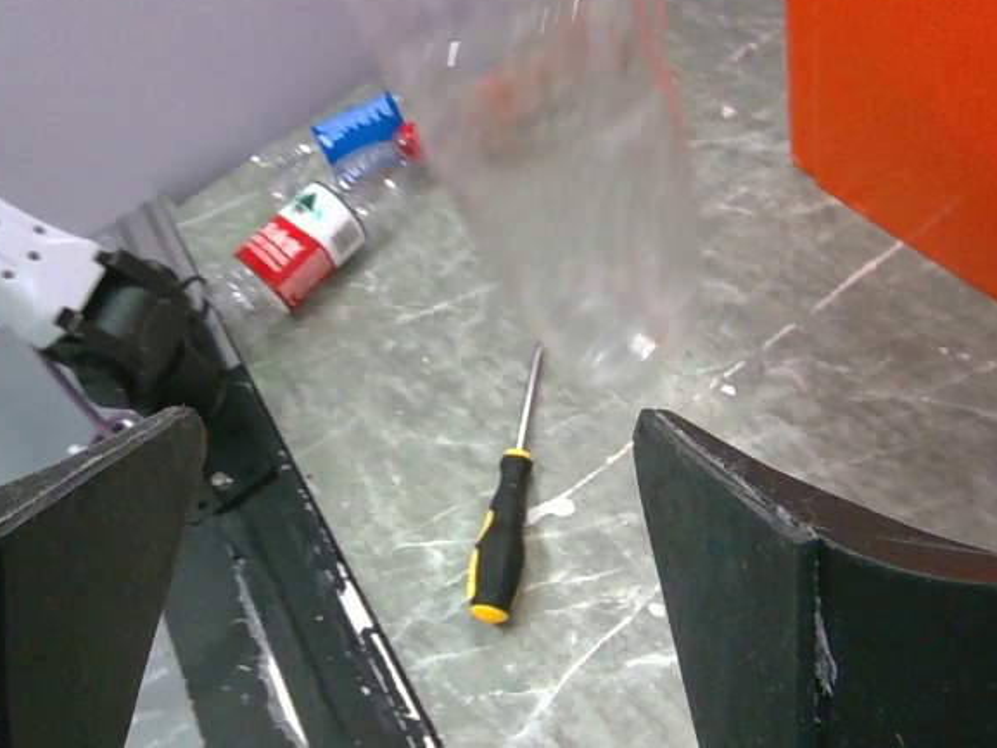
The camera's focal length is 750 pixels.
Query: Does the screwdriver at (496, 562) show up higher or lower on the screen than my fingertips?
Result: lower
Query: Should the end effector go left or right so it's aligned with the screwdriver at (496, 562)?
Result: right
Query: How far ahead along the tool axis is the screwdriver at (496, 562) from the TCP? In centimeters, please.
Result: 8.7 cm
